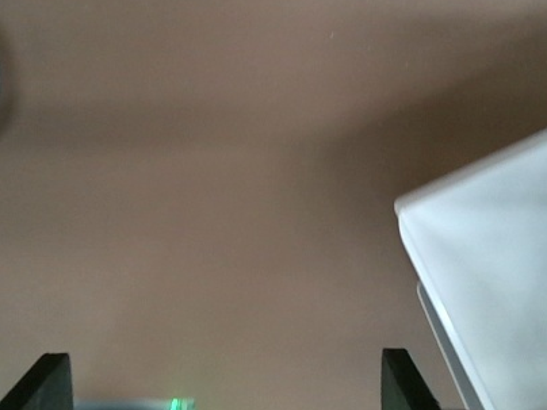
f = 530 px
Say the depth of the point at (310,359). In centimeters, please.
About 59.2 cm.
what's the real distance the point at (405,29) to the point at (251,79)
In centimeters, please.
About 12.2 cm.
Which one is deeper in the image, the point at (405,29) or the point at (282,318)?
The point at (282,318).
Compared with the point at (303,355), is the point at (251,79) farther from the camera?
Nope.
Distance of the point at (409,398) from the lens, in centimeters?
About 12.5 cm.
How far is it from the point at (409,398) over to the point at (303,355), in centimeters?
About 47.8 cm.
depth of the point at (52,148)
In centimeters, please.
About 43.2 cm.
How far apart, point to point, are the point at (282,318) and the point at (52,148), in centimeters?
About 28.3 cm.
